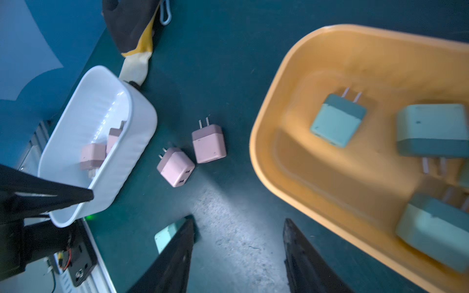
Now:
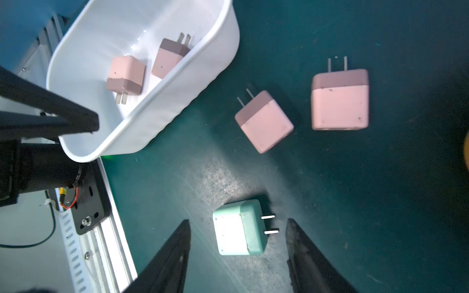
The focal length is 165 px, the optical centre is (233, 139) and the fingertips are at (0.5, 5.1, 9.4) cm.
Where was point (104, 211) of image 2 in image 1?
[91, 261]
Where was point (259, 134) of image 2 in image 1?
[171, 175]
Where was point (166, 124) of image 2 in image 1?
[123, 182]
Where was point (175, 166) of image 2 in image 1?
[134, 211]
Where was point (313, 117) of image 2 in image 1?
[196, 157]
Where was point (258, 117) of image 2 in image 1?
[168, 164]
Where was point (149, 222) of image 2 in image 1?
[124, 258]
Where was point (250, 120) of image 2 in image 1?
[165, 167]
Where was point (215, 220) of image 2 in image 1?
[156, 240]
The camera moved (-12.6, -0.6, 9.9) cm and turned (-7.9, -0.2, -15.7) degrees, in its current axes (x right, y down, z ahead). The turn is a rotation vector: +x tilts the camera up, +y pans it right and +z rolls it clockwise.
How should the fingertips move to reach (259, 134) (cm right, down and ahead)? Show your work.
In image 1: (171, 175)
Lens distortion: small
Corrected for the turn = (171, 175) rotated by (7.9, 0.2, 15.7) degrees = (168, 134)
Parallax in x = 168 - 259 = -91 px
Pixels from centre = 168 - 233 = -65 px
Depth = (focal length × move right - pixels from centre × move ahead) / parallax = (165 × (-12.6) - (-65) × 9.9) / (-91) = (-2079 - (-643.5)) / (-91) = -1435.5 / (-91) = 15.8 cm
Right of the camera = (x - centre x) × depth / focal length = (259 - 233) × 15.8 / 165 = 2.5 cm
Down from the camera = (y - centre y) × depth / focal length = (134 - 139) × 15.8 / 165 = -0.5 cm
Offset = (right, down, depth) - fingertips = (2.5, -0.5, 15.8) - (0.5, 5.1, 9.4) = (2.0, -5.6, 6.4) cm
If I closed now, would that point be between the fingertips? no
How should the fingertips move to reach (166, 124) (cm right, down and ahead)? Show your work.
In image 1: (123, 182)
Lens distortion: small
Corrected for the turn = (123, 182) rotated by (7.9, 0.2, 15.7) degrees = (121, 128)
Parallax in x = 121 - 166 = -45 px
Pixels from centre = 121 - 233 = -112 px
Depth = (focal length × move right - pixels from centre × move ahead) / parallax = (165 × (-12.6) - (-112) × 9.9) / (-45) = (-2079 - (-1108.8)) / (-45) = -970.2 / (-45) = 21.6 cm
Right of the camera ≈ -8.8 cm
Down from the camera ≈ -1.8 cm
Offset = (right, down, depth) - fingertips = (-8.8, -1.8, 21.6) - (0.5, 5.1, 9.4) = (-9.3, -6.9, 12.2) cm
If I closed now, would that point be between the fingertips? no
